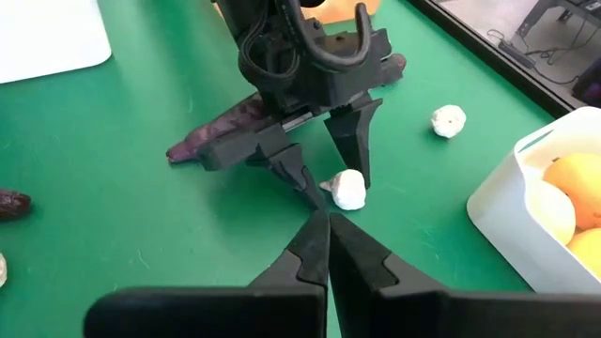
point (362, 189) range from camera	26.0 cm
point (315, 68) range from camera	18.6 cm
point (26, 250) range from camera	21.7 cm
